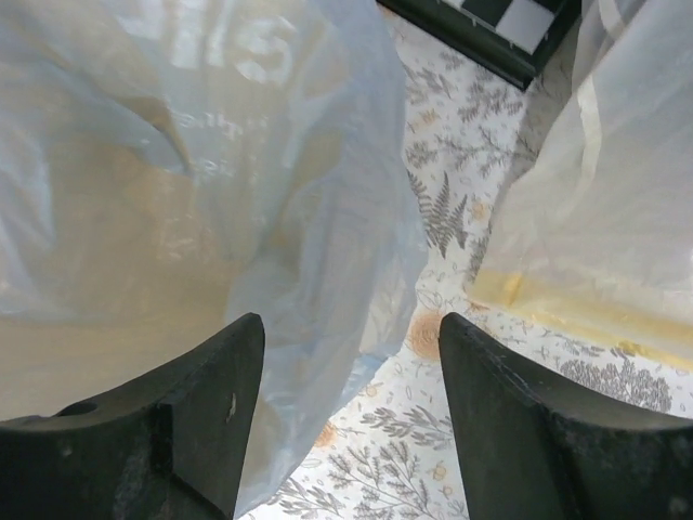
Camera-to-spot at x=169, y=493 range? Give it in inches. Leave out the unit.
3.0
If I drew a straight line from the spot at x=132, y=467 to the spot at x=519, y=68, how long would it be? Give it in inches. Leave out the unit.
16.5
From where this photo was taken, how far away is the spot at x=377, y=463? Give it in inches. Leave out the unit.
17.3
